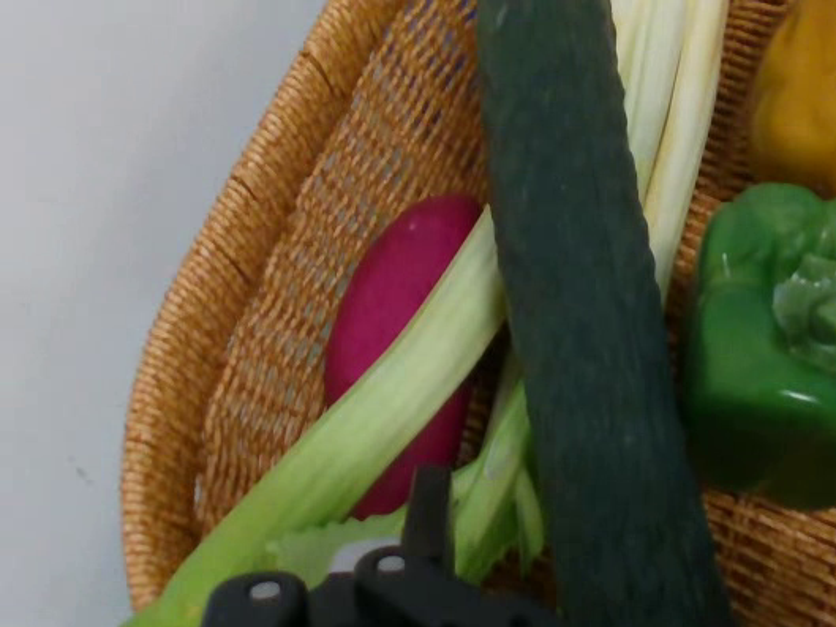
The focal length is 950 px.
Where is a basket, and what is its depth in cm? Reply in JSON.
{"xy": [367, 133], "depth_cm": 31.8}
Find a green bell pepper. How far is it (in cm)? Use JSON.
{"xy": [830, 324], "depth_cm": 21.1}
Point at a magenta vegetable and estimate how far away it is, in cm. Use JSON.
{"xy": [405, 261], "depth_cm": 28.0}
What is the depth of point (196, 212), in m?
0.43
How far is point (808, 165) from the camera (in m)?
0.28
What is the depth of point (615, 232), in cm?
23.1
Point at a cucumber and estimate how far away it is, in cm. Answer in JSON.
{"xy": [637, 572], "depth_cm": 19.5}
